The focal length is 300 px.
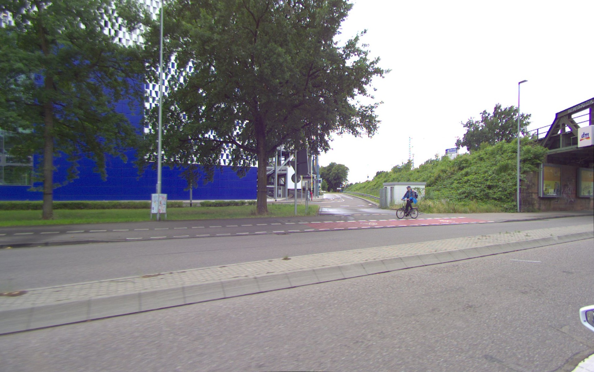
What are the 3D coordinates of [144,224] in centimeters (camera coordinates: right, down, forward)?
(-628, 142, 1230)

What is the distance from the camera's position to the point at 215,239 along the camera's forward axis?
971 centimetres

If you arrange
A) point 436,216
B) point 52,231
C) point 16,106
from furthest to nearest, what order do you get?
point 436,216 > point 16,106 > point 52,231

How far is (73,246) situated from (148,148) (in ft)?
39.3

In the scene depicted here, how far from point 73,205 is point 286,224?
17.8 m

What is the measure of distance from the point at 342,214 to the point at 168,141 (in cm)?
1070

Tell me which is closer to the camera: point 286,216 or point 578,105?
point 286,216

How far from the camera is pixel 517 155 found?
89.2 feet

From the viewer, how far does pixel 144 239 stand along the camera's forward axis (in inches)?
392

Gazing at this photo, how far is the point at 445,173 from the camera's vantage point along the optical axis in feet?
117

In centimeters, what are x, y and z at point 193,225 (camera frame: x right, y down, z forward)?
(-443, 148, 1273)

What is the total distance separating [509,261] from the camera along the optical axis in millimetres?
6374

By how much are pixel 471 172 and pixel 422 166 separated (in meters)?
23.5

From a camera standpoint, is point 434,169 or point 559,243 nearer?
point 559,243

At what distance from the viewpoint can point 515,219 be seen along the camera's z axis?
56.4ft

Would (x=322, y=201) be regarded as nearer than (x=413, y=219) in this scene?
No

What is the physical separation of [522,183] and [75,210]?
1335 inches

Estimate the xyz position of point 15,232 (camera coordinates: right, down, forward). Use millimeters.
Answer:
(-9211, 1387, 9894)

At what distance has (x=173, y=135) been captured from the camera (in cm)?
1718

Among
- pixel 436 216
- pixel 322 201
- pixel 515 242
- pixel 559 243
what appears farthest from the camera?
pixel 322 201

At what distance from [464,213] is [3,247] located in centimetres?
2258

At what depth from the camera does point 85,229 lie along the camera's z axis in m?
10.9

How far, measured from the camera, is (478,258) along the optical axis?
659 centimetres
